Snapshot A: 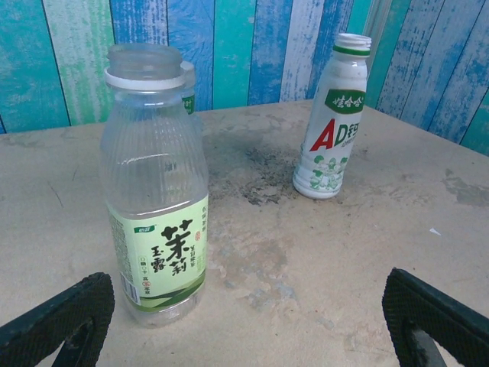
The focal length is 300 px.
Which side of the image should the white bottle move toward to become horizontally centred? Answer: left
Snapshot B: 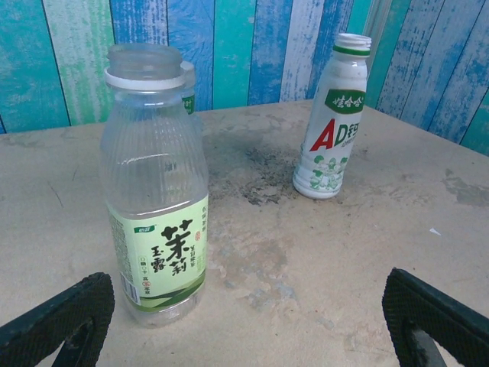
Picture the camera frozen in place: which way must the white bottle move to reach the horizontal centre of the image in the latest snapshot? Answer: left
